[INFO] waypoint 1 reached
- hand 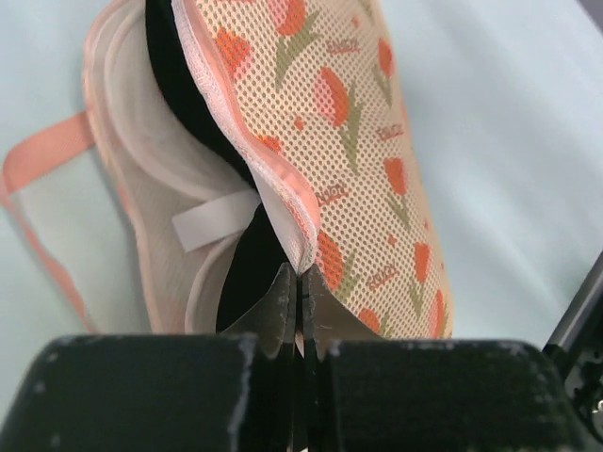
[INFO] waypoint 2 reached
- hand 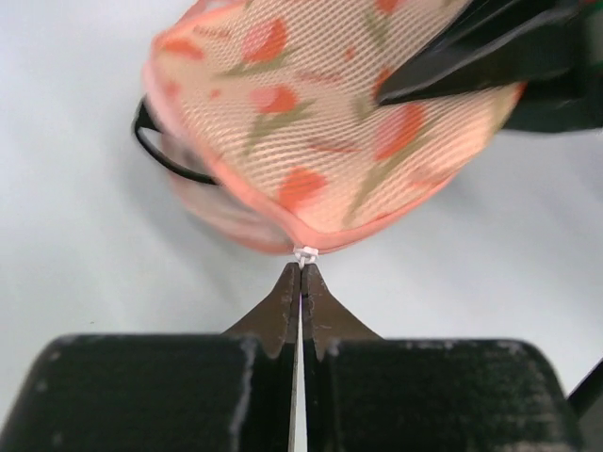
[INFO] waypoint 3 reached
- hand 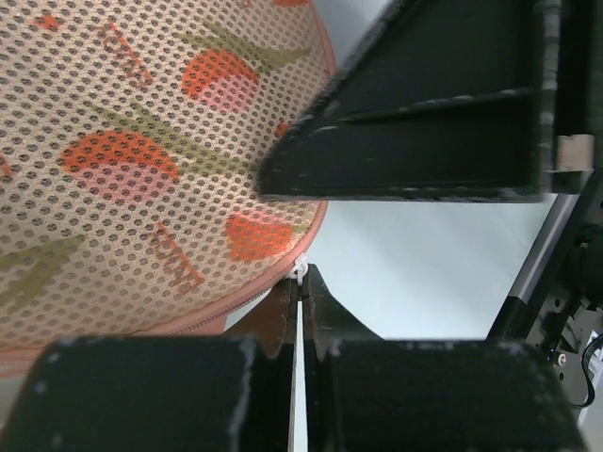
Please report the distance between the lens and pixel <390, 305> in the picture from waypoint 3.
0.216 m, roughly.

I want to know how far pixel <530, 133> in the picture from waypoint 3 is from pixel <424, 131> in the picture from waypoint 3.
I'd say 0.025 m.

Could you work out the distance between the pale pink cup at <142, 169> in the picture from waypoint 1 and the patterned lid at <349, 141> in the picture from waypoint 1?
Around 0.121 m.

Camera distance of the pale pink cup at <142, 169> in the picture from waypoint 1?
About 0.213 m.

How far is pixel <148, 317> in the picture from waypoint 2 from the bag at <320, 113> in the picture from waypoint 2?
Close to 0.143 m.

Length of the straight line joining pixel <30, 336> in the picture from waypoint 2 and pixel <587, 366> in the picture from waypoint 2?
They're about 0.324 m apart.

